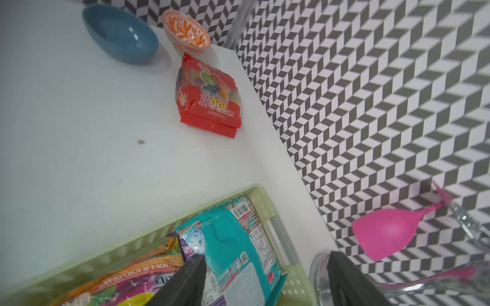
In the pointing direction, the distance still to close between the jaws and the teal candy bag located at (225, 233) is 0.121 m.
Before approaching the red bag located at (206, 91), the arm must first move 0.115 m left and 0.045 m up.
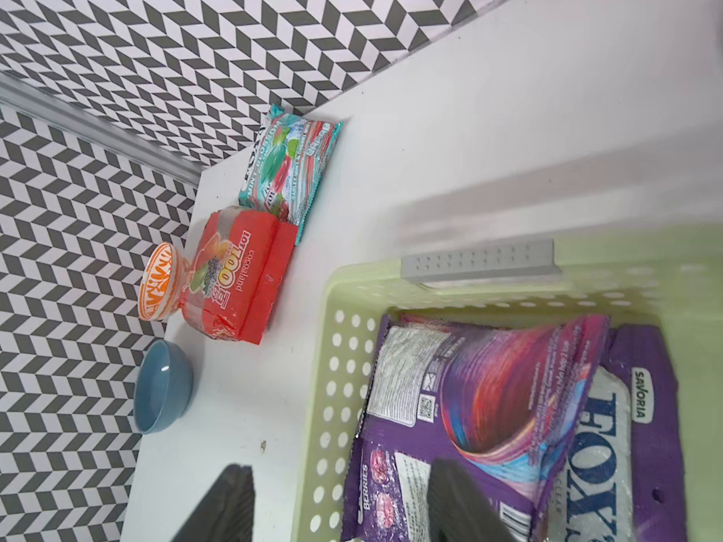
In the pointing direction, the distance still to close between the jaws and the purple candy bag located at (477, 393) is 0.087 m.
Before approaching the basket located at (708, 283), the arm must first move 0.145 m right and 0.013 m up.
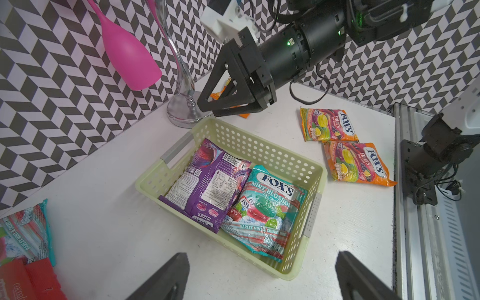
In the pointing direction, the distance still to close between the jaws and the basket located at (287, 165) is 0.266 m.
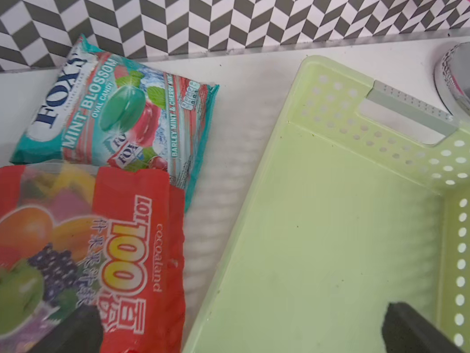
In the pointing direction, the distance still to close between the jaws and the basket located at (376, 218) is 0.173 m.
